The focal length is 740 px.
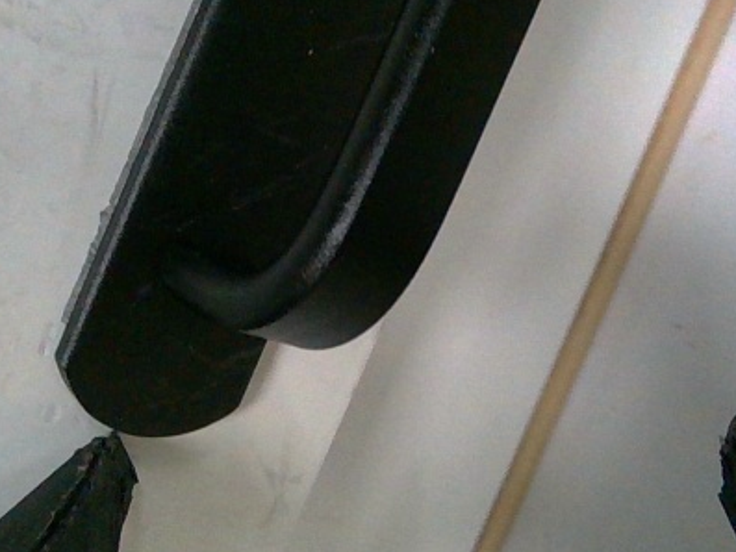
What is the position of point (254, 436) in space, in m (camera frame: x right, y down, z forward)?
(-0.017, 0.025, 0.114)

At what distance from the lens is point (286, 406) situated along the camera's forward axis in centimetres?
11.6

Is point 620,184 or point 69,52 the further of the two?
point 620,184

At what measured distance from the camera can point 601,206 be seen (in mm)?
215

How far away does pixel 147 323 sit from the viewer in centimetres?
9.3

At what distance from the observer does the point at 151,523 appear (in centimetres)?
10.6

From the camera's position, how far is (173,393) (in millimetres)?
99

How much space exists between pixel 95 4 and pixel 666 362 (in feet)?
0.607

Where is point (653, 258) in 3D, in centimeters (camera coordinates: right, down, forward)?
(8.6, -0.5, 22.7)

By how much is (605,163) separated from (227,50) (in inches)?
5.94

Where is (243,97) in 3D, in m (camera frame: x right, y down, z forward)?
(-0.015, -0.021, 0.088)

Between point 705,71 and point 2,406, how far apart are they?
0.220 metres

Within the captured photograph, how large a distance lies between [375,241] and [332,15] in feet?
0.109

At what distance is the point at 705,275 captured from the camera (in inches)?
8.49

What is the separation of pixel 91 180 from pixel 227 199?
0.054ft

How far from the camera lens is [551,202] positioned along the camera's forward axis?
20.0 cm

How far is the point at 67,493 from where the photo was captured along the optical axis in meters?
0.083

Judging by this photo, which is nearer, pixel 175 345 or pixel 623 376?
pixel 175 345

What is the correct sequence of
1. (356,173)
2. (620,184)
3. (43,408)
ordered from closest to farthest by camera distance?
(356,173)
(43,408)
(620,184)

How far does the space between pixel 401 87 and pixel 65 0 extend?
0.042 meters

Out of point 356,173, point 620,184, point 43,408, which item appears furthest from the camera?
point 620,184

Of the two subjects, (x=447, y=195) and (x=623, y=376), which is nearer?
(x=447, y=195)

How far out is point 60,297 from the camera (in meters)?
0.090
